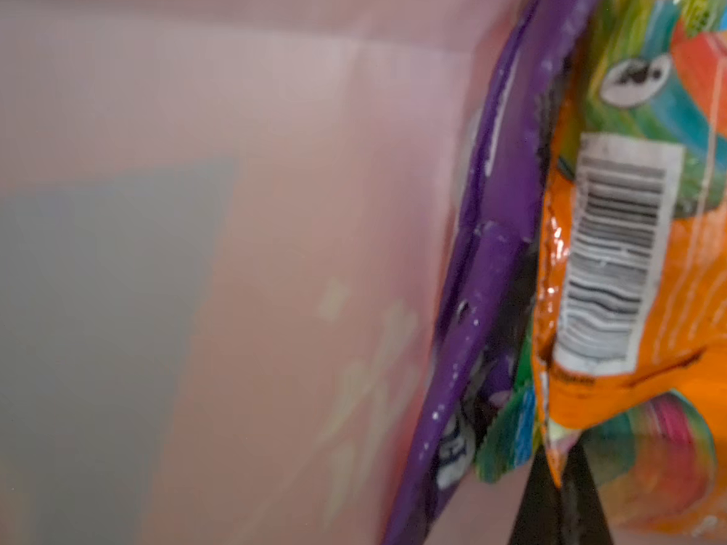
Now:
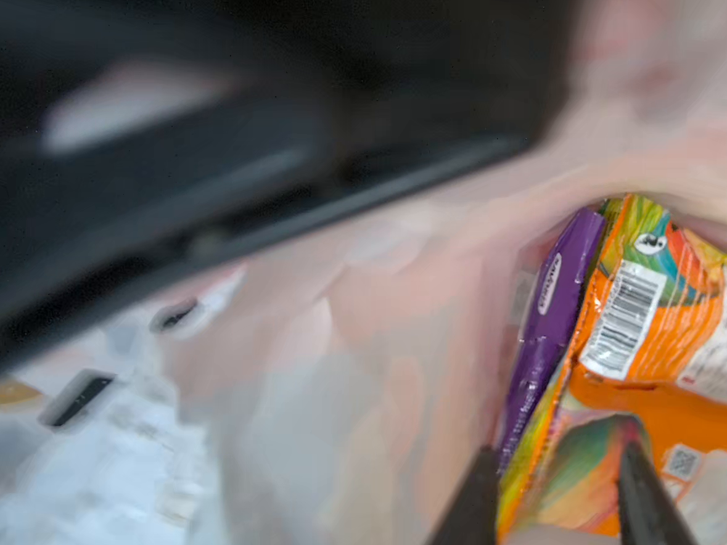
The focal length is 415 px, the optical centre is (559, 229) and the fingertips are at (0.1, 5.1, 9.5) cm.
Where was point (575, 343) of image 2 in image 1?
[540, 328]
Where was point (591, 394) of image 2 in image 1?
[579, 409]
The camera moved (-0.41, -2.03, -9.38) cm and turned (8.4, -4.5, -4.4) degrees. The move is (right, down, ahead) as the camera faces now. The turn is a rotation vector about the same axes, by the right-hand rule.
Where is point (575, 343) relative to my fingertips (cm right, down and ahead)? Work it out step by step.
In image 1: (540, 328)
Lens distortion: small, but non-square pixels can throw off triangulation
Depth ≈ 15.5 cm
Right of the camera ≈ 0.6 cm
Down from the camera ≈ 4.0 cm
From the fingertips = (right, down, depth) - fingertips = (0.6, 4.0, 15.5) - (0.1, 5.1, 9.5) = (0.5, -1.1, 6.0) cm
Would closing now pinch that exact spot? no
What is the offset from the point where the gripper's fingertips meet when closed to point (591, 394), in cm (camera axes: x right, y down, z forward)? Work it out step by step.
In image 1: (579, 409)
Lens distortion: small
With the camera's turn undone = (579, 409) rotated by (-8.4, 4.5, 4.4) degrees = (597, 491)
Shift in y = 491 - 394 = 97 px
Pixels from centre = 491 - 229 = 262 px
Depth = (focal length * move down - pixels from centre * move ahead) / shift = (415 * (-2.03) - 262 * (-9.38)) / 97 = (-842.45 - (-2457.56)) / 97 = 1615.11 / 97 = 16.7 cm
Right of the camera ≈ 1.3 cm
Down from the camera ≈ 6.2 cm
From the fingertips = (right, down, depth) - fingertips = (1.3, 6.2, 16.7) - (0.1, 5.1, 9.5) = (1.2, 1.1, 7.2) cm
Would closing now pinch that exact spot? no
